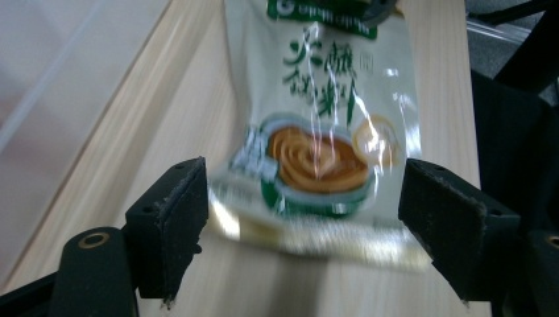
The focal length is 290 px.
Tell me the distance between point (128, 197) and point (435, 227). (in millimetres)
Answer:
133 mm.
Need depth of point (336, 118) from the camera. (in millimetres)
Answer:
167 mm.
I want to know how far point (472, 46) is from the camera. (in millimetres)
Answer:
1126 mm.
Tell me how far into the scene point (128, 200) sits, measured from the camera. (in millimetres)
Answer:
140 mm.
